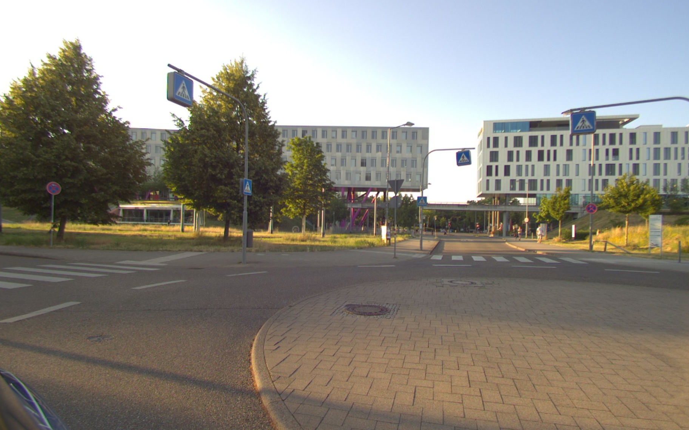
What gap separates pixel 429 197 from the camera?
925 inches

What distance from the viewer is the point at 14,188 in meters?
19.1

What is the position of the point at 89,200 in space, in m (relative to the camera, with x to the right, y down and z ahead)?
(-16.40, -0.92, 23.70)

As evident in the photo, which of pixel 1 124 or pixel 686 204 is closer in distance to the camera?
pixel 1 124

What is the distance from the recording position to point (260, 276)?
11.1 meters

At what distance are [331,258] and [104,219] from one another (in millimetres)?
13309

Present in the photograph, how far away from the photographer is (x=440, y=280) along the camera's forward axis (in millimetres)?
9882

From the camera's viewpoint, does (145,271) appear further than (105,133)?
No

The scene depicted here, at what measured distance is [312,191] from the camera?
29467mm

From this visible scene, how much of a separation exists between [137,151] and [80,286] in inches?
635

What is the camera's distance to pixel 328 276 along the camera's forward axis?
36.4ft

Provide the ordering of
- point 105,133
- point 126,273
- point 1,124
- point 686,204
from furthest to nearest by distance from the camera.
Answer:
point 686,204 > point 105,133 > point 1,124 > point 126,273

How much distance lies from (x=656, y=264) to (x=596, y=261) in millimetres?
2002

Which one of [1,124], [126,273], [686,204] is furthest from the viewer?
[686,204]

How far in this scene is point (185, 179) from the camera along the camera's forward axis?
20.2 meters

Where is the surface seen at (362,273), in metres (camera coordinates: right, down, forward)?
(0.56, 1.81, 12.02)

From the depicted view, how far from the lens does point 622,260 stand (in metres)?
17.0

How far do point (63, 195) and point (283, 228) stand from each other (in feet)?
176

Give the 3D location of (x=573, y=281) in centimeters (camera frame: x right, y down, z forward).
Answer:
(599, 170, 1006)

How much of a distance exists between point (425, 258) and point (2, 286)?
51.1ft

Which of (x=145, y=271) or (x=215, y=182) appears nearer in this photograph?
(x=145, y=271)

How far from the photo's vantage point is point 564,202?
3792 centimetres

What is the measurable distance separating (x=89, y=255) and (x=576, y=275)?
61.3 feet
